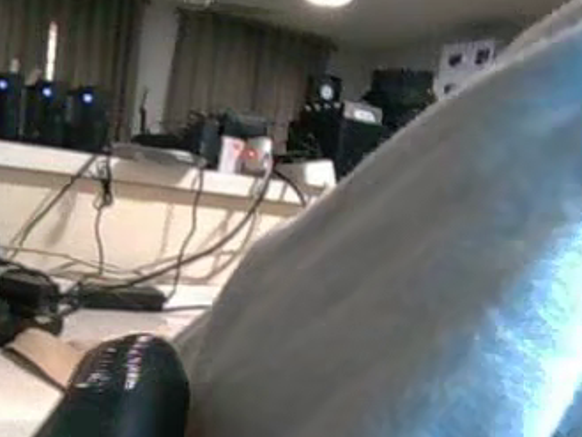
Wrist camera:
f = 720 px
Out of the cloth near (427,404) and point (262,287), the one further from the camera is point (262,287).
